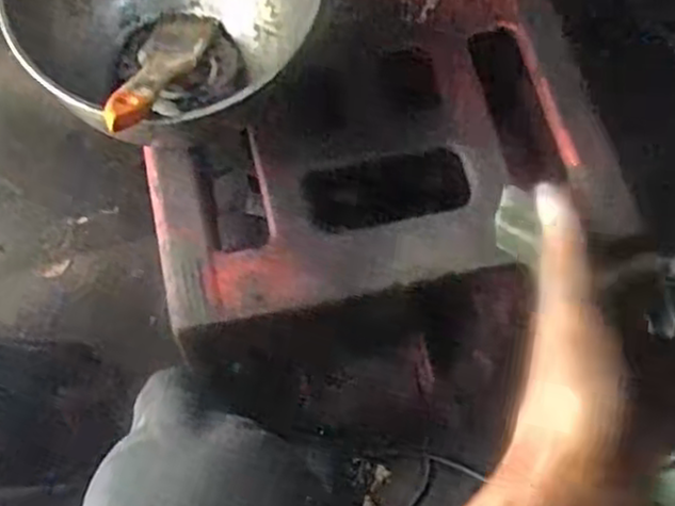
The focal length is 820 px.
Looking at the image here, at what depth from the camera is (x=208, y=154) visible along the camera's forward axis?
514 millimetres

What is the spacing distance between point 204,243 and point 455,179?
170 mm

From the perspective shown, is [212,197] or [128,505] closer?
[128,505]

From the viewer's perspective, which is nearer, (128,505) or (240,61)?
(128,505)

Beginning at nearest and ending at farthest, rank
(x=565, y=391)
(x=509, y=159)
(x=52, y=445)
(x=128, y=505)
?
1. (x=565, y=391)
2. (x=128, y=505)
3. (x=509, y=159)
4. (x=52, y=445)

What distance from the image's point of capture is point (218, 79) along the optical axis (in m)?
0.55

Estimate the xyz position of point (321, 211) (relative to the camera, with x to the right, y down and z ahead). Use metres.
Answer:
(-0.010, -0.027, 0.522)

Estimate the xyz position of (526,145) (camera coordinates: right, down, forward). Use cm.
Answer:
(12.6, -7.2, 55.1)

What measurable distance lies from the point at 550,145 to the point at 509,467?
28.5 centimetres

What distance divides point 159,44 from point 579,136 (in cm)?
28.0

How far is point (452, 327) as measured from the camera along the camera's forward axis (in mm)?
497

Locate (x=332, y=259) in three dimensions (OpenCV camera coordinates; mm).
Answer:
(-3, 4, 510)

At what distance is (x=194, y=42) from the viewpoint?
1.661ft

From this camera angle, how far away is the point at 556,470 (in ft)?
1.00

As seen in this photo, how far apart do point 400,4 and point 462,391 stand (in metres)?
0.27

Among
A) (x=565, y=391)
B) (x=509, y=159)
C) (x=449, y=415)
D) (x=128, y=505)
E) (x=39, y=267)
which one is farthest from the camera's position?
(x=39, y=267)

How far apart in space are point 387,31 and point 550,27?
11.7cm

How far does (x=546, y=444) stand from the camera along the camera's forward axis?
309 millimetres

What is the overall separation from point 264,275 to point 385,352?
87 mm

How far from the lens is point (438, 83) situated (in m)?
0.56

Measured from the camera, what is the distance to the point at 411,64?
0.56m

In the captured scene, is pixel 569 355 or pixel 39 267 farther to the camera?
pixel 39 267

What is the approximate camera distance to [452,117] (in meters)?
0.56
